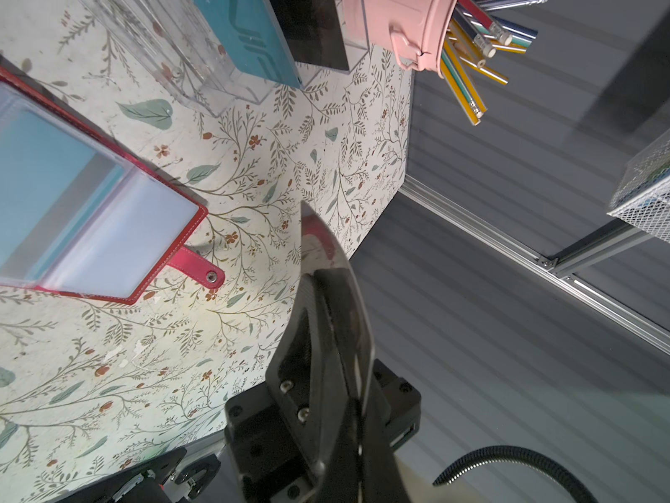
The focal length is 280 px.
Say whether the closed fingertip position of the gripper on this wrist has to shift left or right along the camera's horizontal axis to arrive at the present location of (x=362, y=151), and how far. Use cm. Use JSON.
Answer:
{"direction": "right", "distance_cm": 4.2}

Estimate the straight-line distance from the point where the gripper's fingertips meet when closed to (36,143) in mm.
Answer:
207

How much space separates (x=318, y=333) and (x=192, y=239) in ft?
0.70

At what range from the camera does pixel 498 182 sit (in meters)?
0.59

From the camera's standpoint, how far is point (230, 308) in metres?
0.41

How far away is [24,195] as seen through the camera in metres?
0.17

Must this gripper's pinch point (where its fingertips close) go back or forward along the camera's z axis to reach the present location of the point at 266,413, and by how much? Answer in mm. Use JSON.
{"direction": "forward", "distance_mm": 67}

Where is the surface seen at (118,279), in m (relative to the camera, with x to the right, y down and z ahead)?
(-0.173, 0.021, 0.242)

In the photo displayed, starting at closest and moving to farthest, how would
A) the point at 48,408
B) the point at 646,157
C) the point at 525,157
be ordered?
1. the point at 48,408
2. the point at 646,157
3. the point at 525,157

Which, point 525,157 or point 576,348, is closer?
point 525,157

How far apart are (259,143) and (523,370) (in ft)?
2.37

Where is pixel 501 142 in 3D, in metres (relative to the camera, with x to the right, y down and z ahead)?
(0.318, -0.194, 0.513)

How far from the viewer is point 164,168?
9.21 inches

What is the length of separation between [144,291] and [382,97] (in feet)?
1.30

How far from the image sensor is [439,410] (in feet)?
2.11

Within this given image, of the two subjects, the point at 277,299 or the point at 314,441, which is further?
the point at 277,299

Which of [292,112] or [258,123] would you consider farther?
[292,112]

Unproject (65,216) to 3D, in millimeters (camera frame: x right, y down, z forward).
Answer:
(-166, -20, 191)

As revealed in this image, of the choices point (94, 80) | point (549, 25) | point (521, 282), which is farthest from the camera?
point (521, 282)

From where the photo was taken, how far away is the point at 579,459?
22.17 inches

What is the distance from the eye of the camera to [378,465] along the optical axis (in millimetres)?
65

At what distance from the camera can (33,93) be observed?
156 mm

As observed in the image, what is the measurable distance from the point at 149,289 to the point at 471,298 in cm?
67.8

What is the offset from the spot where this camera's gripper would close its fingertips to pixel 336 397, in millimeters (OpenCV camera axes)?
(-6, 12, 37)

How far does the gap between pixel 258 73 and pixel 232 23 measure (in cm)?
3.3

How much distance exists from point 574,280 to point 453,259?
0.28 meters

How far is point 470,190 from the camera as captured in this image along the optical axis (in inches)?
26.72
